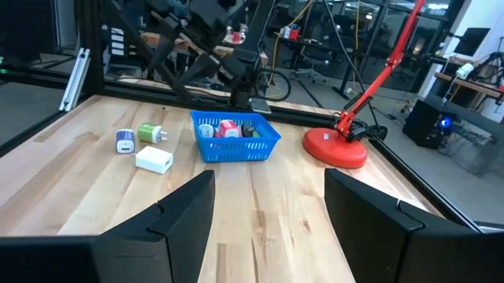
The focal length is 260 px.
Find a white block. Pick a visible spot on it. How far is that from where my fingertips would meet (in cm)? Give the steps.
Where the fingertips would meet: at (275, 183), depth: about 10.9 cm
White block: at (153, 158), depth: about 40.4 cm
Ahead = object depth - fingertip depth = 40.4 - 10.9 = 29.5 cm
Right of the fingertips: about -16.3 cm
Down from the fingertips: about 1.2 cm
Total distance = sqrt(ahead^2 + right^2 + down^2) = sqrt(29.5^2 + (-16.3)^2 + 1.2^2) = 33.7 cm
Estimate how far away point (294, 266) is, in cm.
30.5
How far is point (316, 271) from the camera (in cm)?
30.5
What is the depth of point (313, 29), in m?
3.897
